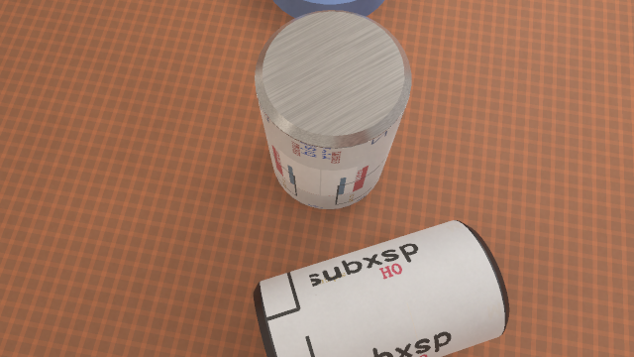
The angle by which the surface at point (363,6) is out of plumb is 0°.
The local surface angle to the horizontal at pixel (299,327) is 2°.
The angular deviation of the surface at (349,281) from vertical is 61°.
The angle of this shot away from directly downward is 19°.
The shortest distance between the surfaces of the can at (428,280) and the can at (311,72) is 0.034 meters.
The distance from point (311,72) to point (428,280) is 0.114 meters.
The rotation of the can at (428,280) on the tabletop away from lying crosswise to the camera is 18°.
